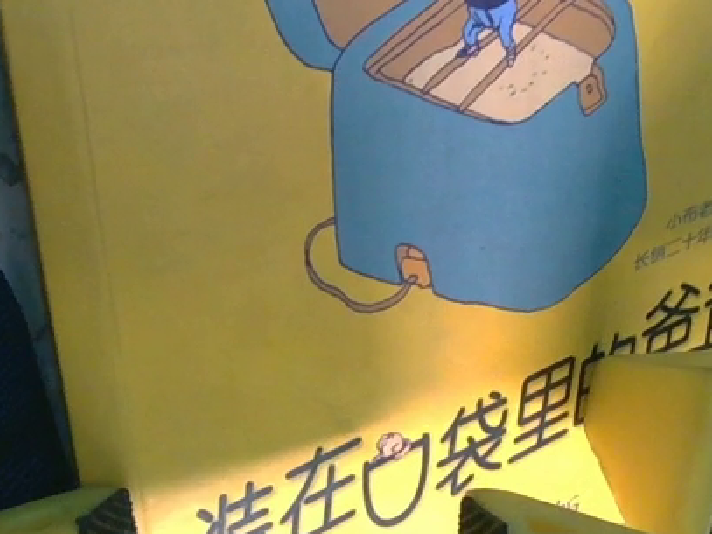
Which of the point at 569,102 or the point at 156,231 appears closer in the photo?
the point at 156,231

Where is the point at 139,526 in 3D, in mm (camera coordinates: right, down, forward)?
(-31, 37, 95)

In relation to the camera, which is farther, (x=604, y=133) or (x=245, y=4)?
(x=604, y=133)

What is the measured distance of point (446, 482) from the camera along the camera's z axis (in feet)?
0.40

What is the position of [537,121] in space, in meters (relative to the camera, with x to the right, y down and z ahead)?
(0.030, -0.024, 0.118)

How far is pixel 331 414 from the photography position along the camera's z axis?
10.7 centimetres

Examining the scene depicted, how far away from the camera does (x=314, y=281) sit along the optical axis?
10.1cm

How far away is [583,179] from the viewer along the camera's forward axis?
12.5cm

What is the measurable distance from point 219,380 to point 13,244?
0.03 meters

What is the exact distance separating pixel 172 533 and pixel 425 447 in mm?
45

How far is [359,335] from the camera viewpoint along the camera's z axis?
0.11 meters

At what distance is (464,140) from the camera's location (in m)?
0.11

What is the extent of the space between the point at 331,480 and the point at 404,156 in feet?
0.17

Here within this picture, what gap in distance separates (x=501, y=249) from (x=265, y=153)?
0.152 ft

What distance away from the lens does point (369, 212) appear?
4.09 inches

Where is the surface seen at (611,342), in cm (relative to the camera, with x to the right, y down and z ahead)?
(4.9, 1.5, 13.7)

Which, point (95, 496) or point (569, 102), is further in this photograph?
point (569, 102)

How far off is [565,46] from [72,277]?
0.09 meters

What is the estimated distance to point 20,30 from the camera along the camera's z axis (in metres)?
0.08

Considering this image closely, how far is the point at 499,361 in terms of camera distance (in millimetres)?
123

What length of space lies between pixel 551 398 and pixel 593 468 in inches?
0.88
